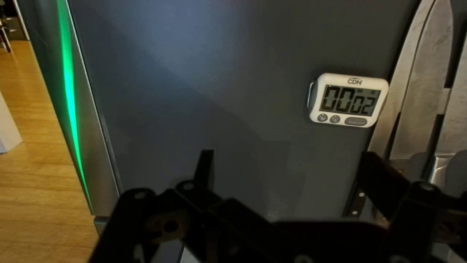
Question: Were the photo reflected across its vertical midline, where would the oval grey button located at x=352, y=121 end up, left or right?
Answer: Left.

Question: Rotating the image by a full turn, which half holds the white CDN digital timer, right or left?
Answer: Right.

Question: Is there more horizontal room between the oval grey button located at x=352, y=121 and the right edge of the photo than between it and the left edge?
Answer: No.

